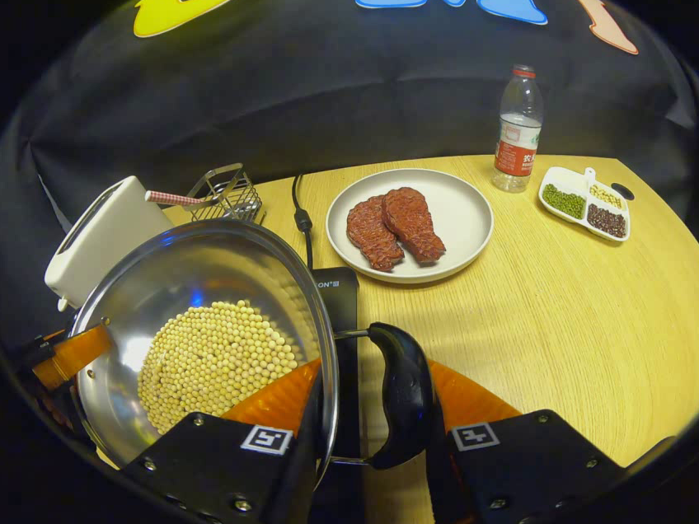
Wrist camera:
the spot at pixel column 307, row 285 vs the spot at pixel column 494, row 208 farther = the spot at pixel column 494, row 208
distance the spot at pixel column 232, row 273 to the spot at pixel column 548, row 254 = 34.9 cm
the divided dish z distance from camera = 25.9 cm
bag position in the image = not in this picture
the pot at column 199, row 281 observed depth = 22.1 cm
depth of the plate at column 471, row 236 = 29.7 cm
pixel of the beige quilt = not in the image
